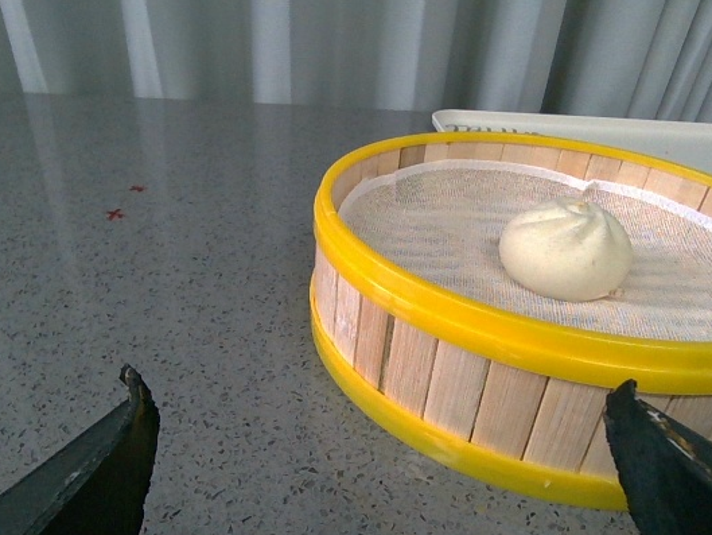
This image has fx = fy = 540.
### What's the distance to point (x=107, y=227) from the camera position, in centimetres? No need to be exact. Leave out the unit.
35

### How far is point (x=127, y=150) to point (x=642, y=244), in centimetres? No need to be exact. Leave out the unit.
43

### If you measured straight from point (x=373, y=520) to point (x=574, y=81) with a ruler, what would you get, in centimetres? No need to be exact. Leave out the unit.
68

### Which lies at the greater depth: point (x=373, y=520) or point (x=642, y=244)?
point (x=642, y=244)

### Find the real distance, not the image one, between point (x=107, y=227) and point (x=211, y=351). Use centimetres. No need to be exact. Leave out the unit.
16

